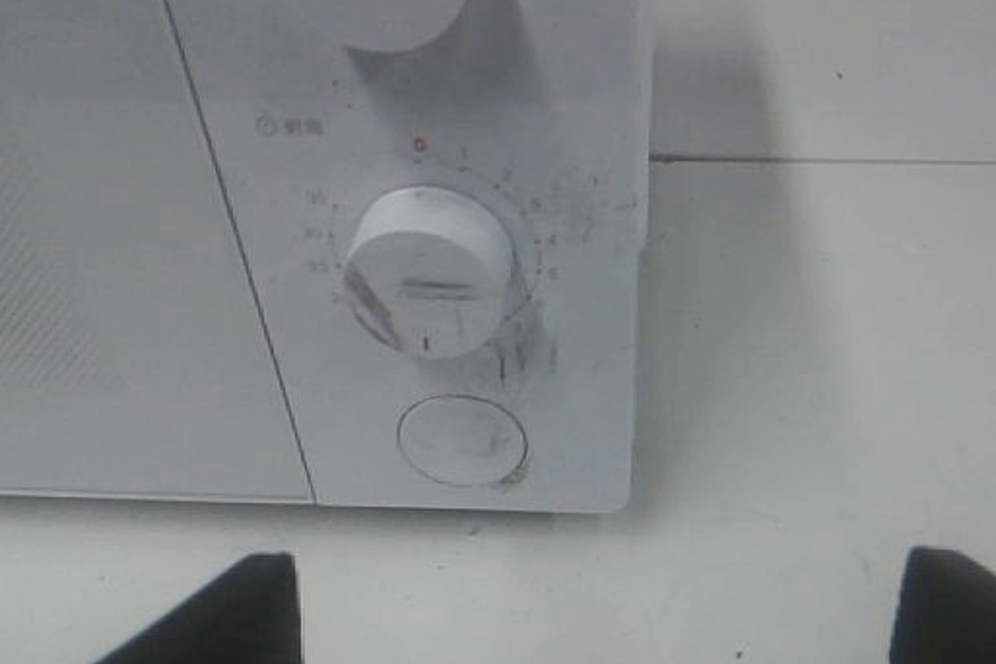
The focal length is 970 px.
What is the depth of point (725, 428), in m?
0.35
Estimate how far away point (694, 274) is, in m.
0.42
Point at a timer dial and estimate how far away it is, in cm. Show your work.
Pixel: (431, 270)
Edge pixels: (429, 187), (429, 358)
Apparent size = 358 - 187 = 171 px
Physical size ≈ 4.0 cm
Distance = focal length * physical size / apparent size = 970 * 4.0 / 171 = 22.7 cm
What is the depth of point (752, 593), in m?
0.29
